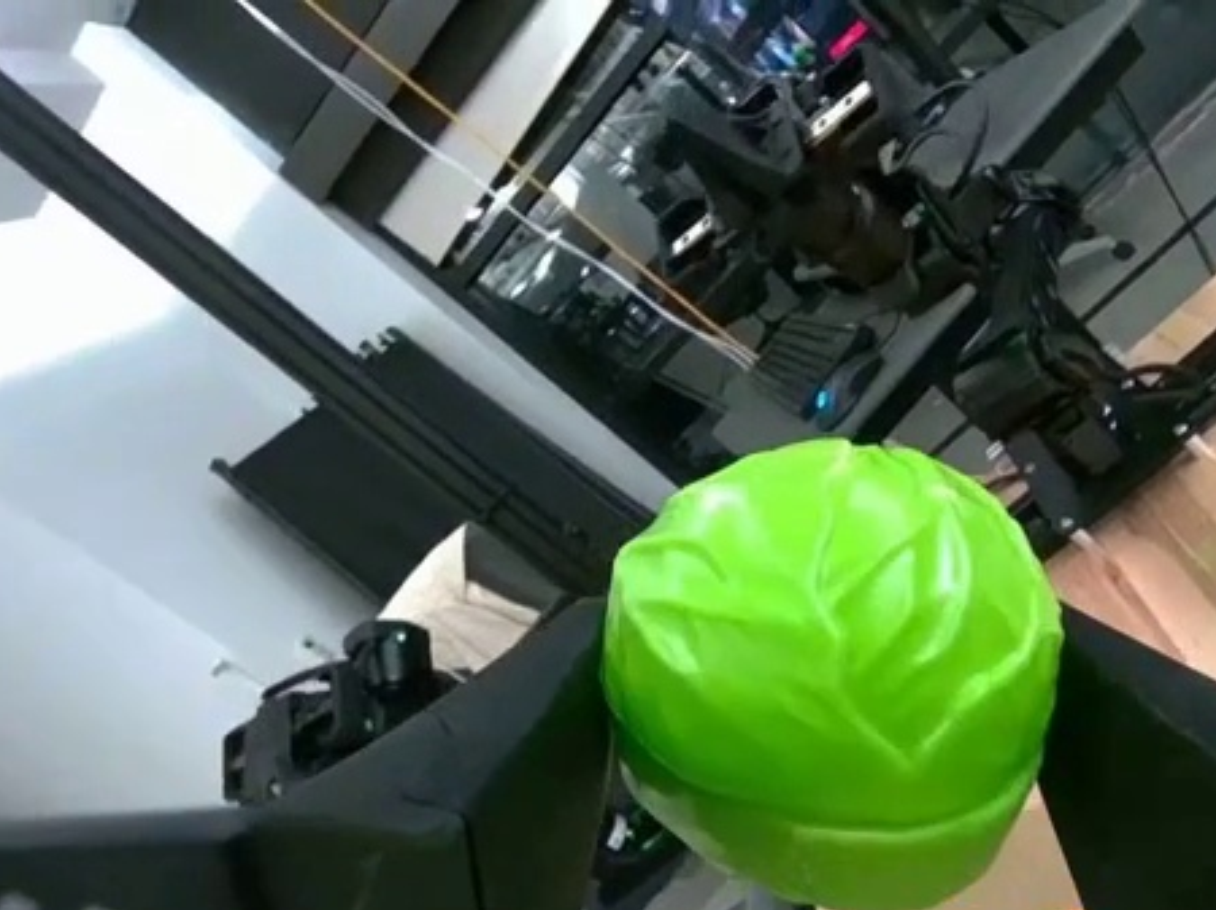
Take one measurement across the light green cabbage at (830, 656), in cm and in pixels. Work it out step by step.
Real size ≈ 4.7 cm
Edges: (794, 899), (862, 445)
Size in pixels = √((862 - 794)² + (899 - 445)²) = 459 px
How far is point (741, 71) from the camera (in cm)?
139.3
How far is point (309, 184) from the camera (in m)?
3.35
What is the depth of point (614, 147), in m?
3.54
